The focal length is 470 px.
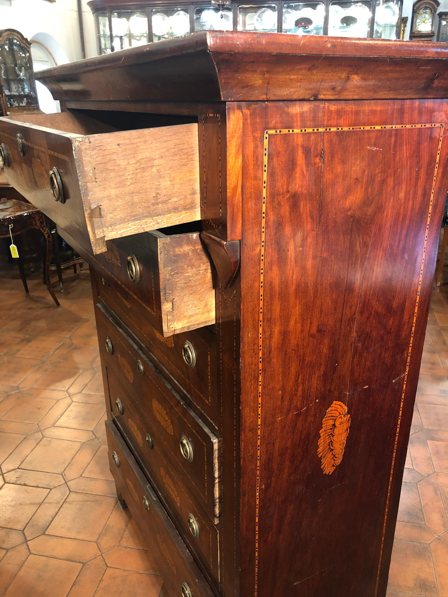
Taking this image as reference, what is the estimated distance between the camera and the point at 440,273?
4688mm

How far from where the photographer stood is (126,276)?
111 cm

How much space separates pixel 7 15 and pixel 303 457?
6837 mm

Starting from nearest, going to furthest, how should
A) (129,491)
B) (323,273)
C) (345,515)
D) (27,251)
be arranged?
1. (323,273)
2. (345,515)
3. (129,491)
4. (27,251)

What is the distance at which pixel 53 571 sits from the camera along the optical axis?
1.88 metres

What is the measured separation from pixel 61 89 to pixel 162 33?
254 inches

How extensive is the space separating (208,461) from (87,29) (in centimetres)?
802

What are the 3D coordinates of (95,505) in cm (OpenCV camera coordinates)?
(-61, 98, 220)

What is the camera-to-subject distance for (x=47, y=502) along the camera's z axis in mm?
2223

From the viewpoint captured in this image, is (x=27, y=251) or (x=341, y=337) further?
(x=27, y=251)

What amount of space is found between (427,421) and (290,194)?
2369mm

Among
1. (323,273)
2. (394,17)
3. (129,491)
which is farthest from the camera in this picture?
(394,17)

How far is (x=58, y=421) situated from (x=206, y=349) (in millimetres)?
2098

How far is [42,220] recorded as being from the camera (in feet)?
13.5

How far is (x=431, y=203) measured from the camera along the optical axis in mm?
1044

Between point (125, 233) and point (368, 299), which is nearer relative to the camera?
point (125, 233)

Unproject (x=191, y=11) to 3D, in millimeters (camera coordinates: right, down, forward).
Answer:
(-457, -4094, 6641)

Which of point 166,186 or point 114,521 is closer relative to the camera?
point 166,186

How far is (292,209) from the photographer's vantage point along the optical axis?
0.86 metres

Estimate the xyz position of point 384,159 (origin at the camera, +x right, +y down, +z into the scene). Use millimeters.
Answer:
(318, -277, 925)

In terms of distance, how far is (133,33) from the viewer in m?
6.99

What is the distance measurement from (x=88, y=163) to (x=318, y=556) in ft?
3.91

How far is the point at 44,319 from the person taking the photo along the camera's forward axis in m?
4.07
